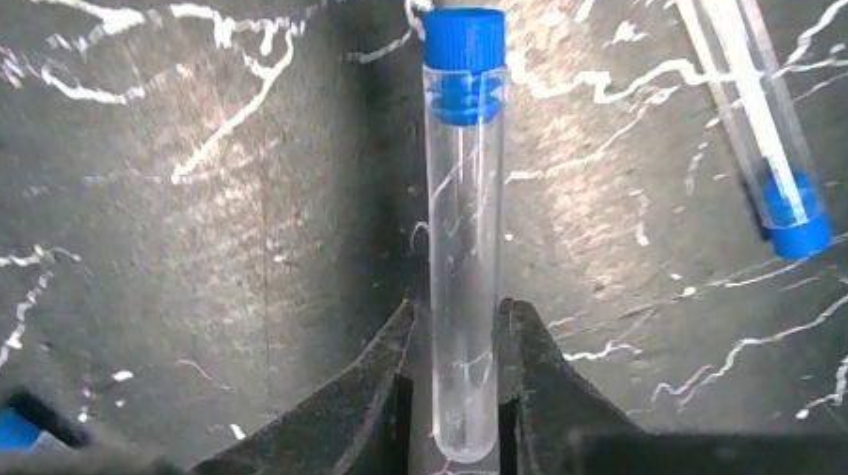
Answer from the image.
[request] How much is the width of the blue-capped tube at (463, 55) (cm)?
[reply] 1.2 centimetres
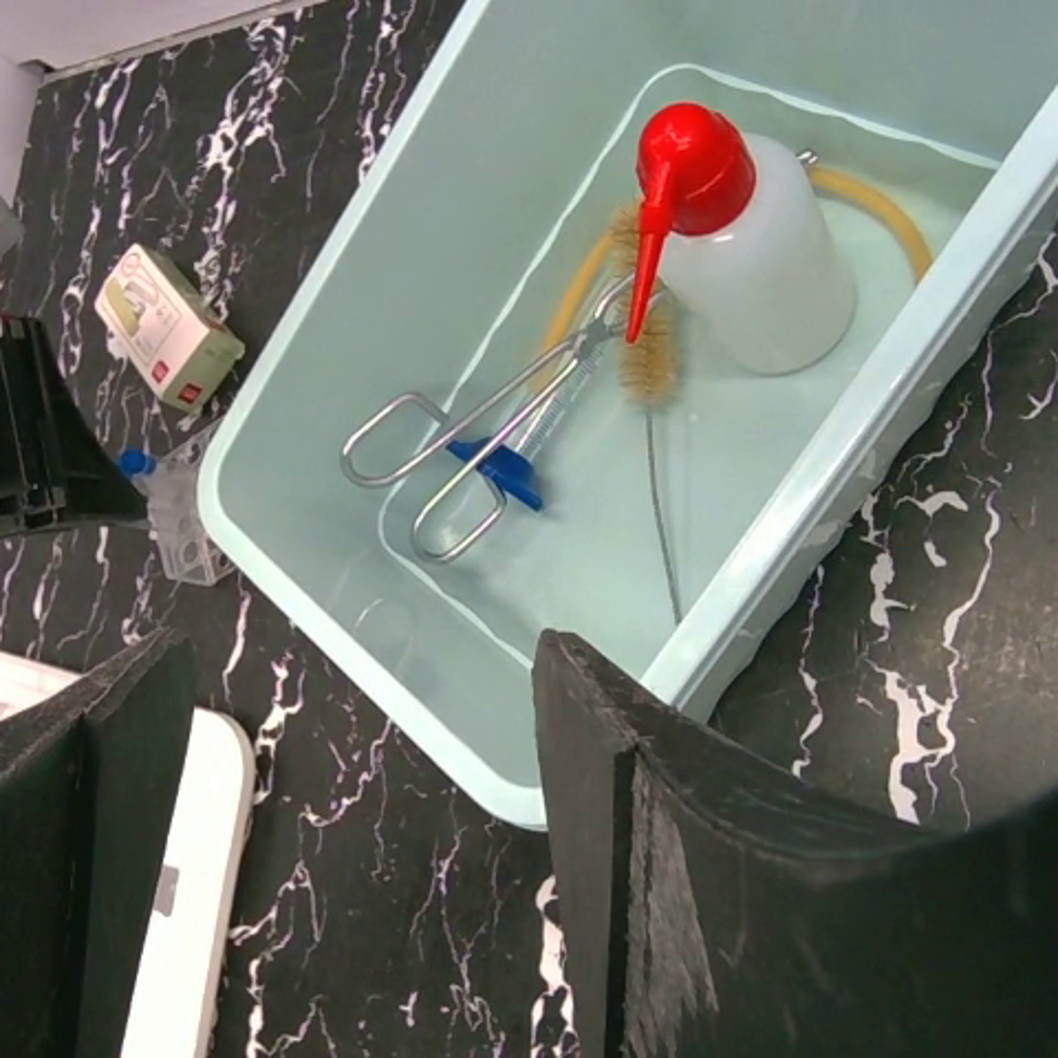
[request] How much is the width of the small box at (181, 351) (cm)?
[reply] 6.0 centimetres
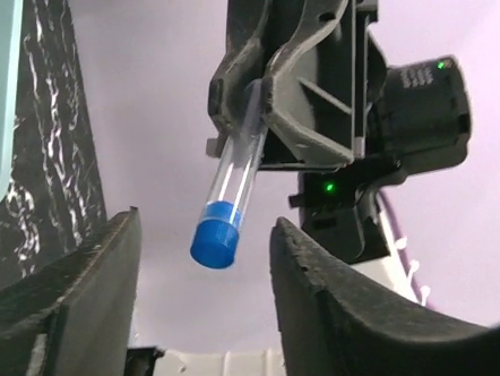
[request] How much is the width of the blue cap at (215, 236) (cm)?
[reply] 1.2 centimetres
